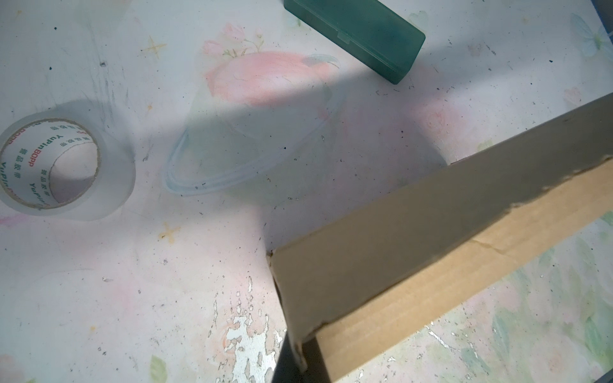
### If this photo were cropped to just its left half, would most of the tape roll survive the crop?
Yes

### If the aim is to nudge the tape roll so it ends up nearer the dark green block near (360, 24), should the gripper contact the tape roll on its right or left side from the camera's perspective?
Left

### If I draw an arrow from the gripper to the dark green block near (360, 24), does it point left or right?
Right

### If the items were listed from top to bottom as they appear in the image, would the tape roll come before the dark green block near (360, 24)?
No

